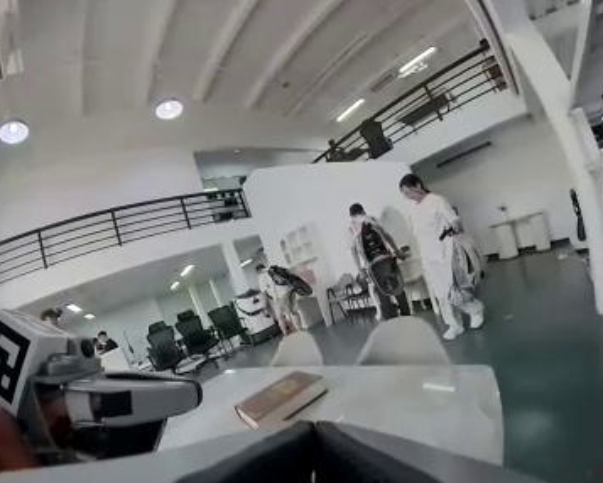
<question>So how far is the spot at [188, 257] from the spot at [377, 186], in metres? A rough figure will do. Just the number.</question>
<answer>4.3</answer>
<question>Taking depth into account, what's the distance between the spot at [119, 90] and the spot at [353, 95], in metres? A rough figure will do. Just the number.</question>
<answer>6.5</answer>
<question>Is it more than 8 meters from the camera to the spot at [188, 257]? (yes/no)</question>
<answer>No</answer>
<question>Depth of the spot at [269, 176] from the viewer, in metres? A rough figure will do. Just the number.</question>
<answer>5.5</answer>
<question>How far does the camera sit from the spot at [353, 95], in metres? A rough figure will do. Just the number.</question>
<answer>7.9</answer>
